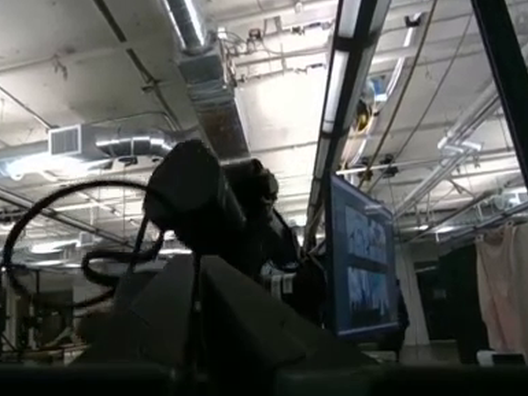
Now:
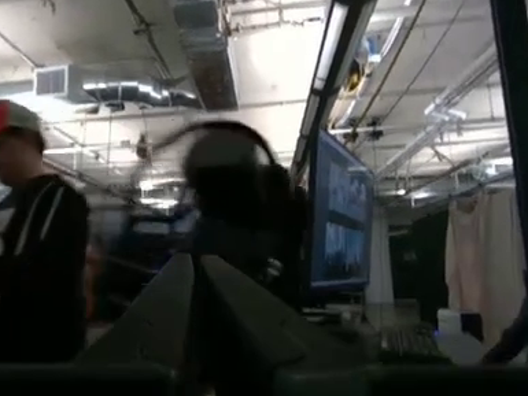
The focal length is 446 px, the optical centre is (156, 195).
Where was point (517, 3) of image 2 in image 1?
[509, 41]
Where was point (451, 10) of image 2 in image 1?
[451, 47]
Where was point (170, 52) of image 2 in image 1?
[179, 106]
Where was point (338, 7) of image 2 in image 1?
[338, 53]
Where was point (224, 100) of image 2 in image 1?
[235, 148]
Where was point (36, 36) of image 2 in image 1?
[49, 99]
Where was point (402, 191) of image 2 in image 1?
[424, 226]
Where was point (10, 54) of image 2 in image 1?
[25, 117]
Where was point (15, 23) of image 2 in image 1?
[29, 89]
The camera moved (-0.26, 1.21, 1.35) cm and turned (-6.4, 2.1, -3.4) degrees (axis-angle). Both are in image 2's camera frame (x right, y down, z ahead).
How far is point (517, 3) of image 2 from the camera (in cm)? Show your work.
Same point in image 1: (509, 41)
Lens distortion: too large to triangulate
Depth by eye ≈ 76.1 cm
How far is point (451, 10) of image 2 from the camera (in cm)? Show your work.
Same point in image 1: (451, 47)
Lens distortion: small
Without the rotation = (451, 47) rotated by (6.4, -2.1, 3.4) degrees = (450, 12)
Parallax in y = 12 − 10 = 2 px, too small to triangulate
Depth by eye ≈ 277.5 cm
